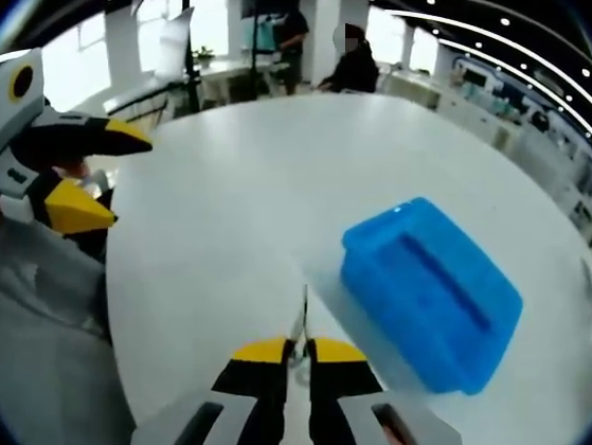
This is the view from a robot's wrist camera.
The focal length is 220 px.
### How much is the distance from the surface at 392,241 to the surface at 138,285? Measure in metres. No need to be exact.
About 0.28 m.

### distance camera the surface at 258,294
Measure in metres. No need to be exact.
About 0.19 m.

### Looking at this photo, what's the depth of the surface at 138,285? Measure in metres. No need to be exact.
About 0.19 m.

